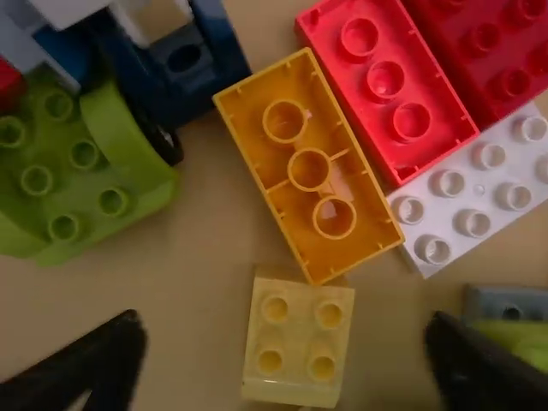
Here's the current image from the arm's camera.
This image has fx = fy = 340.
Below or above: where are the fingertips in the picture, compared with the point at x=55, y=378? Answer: Above.
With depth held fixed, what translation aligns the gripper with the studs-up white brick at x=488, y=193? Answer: Right: 0.071m; up: 0.027m.
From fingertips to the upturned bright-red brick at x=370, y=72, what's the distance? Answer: Around 0.087m.
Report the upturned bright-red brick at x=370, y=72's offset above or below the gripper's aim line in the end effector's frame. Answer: Up: 0.065m.
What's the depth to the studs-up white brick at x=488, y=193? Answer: Around 0.115m.
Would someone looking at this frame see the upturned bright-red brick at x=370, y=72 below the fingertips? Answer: No.
